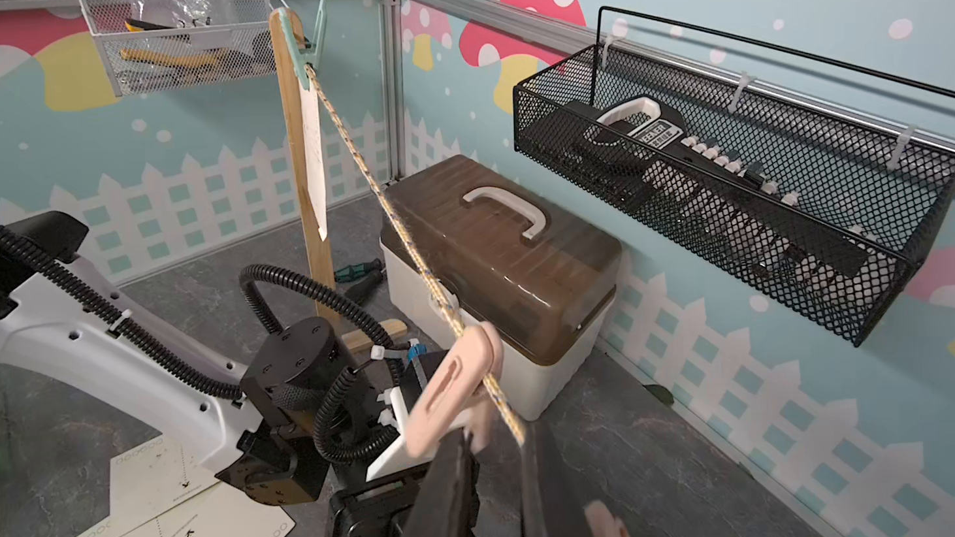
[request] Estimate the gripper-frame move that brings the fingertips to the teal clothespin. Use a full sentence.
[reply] Getting the fingertips onto the teal clothespin requires moving 0.149m to the left, 0.038m up and 0.293m forward.
